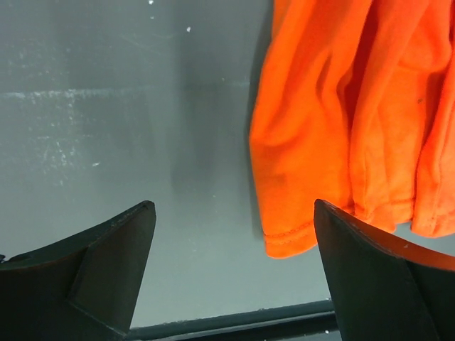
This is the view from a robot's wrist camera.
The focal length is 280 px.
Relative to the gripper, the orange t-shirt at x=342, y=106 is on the right.
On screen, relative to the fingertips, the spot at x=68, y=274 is lower.
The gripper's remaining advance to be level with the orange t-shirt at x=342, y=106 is 1.9 inches.
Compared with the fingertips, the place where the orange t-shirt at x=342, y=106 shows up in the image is higher.
